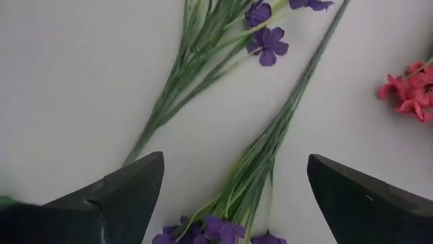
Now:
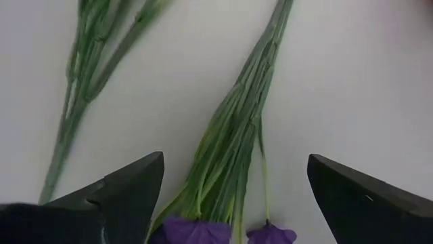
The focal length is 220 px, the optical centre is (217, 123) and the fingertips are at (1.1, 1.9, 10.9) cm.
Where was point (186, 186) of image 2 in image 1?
[219, 195]
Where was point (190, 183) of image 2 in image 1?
[223, 193]
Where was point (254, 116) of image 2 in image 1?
[271, 156]
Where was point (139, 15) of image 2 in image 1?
[207, 77]
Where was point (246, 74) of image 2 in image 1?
[270, 128]
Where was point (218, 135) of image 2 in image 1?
[246, 165]
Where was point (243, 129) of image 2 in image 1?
[263, 163]
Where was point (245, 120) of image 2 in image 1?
[266, 157]
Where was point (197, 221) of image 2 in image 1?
[224, 220]
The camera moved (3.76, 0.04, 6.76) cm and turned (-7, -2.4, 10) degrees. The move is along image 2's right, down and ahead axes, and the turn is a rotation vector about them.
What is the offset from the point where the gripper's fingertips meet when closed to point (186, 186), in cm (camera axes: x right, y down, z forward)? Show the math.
In image 1: (219, 195)
Lens distortion: small
With the camera's turn undone = (219, 195) rotated by (7, 2.4, -10) degrees = (238, 164)
Parallax in x = 238 − 186 = 52 px
Pixels from centre = 238 − 217 = 21 px
Depth = (focal length × move right − pixels from centre × move ahead) / parallax = (220 × 3.76 − 21 × 6.76) / 52 = (827.2 − 141.96) / 52 = 685.24 / 52 = 13.2 cm
Right of the camera = (x − centre x) × depth / focal length = (186 − 217) × 13.2 / 220 = -1.9 cm
Down from the camera = (y − centre y) × depth / focal length = (186 − 123) × 13.2 / 220 = 3.8 cm
From the fingertips = (right, down, depth) − fingertips = (-1.9, 3.8, 13.2) − (1.1, 1.9, 10.9) = (-3.0, 1.9, 2.3) cm
Between the fingers? no
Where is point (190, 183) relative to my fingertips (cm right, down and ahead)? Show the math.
In image 1: (223, 193)
Lens distortion: small
With the camera's turn undone = (223, 193) rotated by (7, 2.4, -10) degrees = (241, 162)
Parallax in x = 241 − 190 = 51 px
Pixels from centre = 241 − 217 = 24 px
Depth = (focal length × move right − pixels from centre × move ahead) / parallax = (220 × 3.76 − 24 × 6.76) / 51 = (827.2 − 162.24) / 51 = 664.96 / 51 = 13.0 cm
Right of the camera = (x − centre x) × depth / focal length = (190 − 217) × 13.0 / 220 = -1.6 cm
Down from the camera = (y − centre y) × depth / focal length = (183 − 123) × 13.0 / 220 = 3.5 cm
From the fingertips = (right, down, depth) − fingertips = (-1.6, 3.5, 13.0) − (1.1, 1.9, 10.9) = (-2.7, 1.6, 2.1) cm
Between the fingers? no
